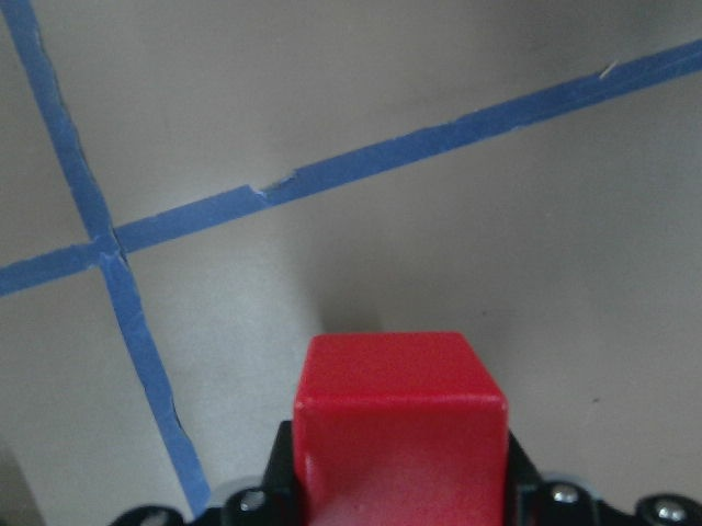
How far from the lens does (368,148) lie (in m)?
0.17

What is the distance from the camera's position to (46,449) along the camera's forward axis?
0.625ft

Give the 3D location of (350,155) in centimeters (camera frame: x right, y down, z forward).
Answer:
(-0.1, -3.7, 17.5)

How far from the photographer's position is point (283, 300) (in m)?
0.18

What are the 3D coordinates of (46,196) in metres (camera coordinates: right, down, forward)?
(-0.106, -0.023, 0.176)

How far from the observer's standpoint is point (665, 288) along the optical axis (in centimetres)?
18.3

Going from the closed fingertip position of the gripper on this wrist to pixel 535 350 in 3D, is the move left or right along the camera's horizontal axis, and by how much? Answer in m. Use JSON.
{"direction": "right", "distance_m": 0.055}

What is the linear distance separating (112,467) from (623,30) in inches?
9.41

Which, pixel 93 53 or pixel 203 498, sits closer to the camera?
pixel 93 53

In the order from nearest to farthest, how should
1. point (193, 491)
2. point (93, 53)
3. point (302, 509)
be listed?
point (302, 509), point (93, 53), point (193, 491)

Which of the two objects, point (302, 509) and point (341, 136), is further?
point (341, 136)

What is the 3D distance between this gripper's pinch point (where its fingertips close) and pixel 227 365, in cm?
6.6

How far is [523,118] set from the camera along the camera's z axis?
17.3 cm

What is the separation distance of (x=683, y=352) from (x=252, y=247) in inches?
6.38

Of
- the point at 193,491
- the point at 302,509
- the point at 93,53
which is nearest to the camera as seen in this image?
the point at 302,509

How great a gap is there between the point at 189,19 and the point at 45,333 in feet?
0.40

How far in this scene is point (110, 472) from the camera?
0.631 feet

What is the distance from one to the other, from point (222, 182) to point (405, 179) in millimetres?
63

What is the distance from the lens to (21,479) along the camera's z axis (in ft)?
0.63

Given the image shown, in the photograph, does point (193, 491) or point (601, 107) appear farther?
point (193, 491)

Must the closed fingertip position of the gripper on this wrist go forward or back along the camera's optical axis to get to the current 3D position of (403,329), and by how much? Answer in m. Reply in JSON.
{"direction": "forward", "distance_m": 0.025}

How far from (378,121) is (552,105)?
2.32 inches

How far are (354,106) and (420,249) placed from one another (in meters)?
0.05

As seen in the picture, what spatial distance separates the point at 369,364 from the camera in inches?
5.36

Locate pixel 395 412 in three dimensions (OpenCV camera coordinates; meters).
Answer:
(0.010, 0.034, 0.116)

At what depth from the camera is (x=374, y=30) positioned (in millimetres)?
168

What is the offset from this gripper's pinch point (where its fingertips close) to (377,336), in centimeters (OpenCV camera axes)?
(-0.4, -3.4, 0.0)
